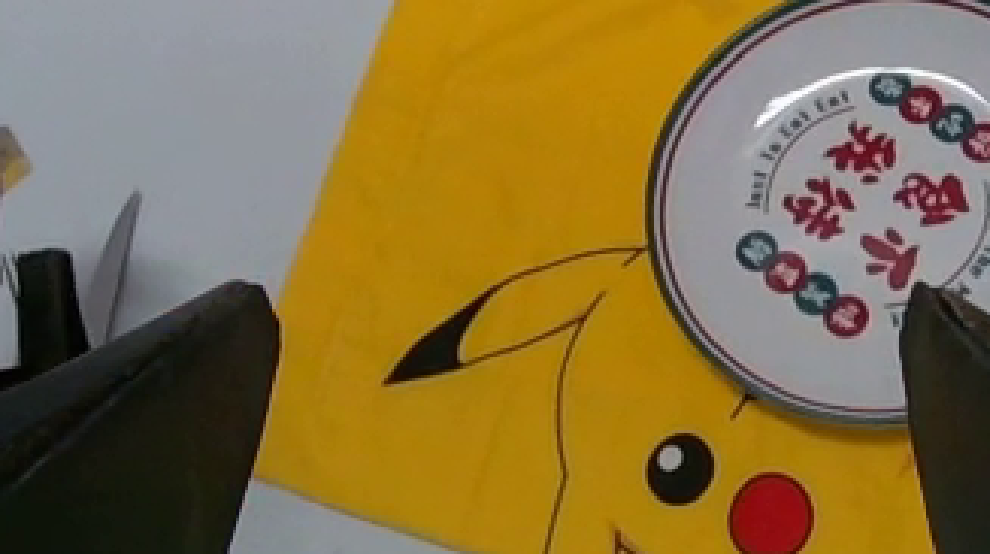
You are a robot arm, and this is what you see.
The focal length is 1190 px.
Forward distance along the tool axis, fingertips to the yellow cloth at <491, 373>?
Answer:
191 mm
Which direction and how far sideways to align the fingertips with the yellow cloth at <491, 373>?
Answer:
left 61 mm
